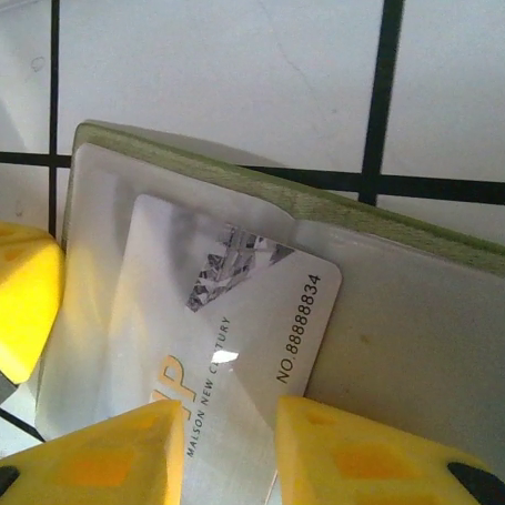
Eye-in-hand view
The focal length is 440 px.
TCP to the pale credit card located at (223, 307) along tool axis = 0.7 inches.
